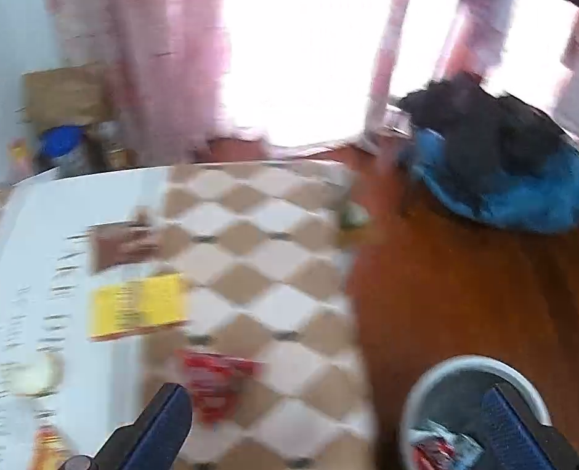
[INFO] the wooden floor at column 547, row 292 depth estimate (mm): 876
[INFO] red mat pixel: not visible
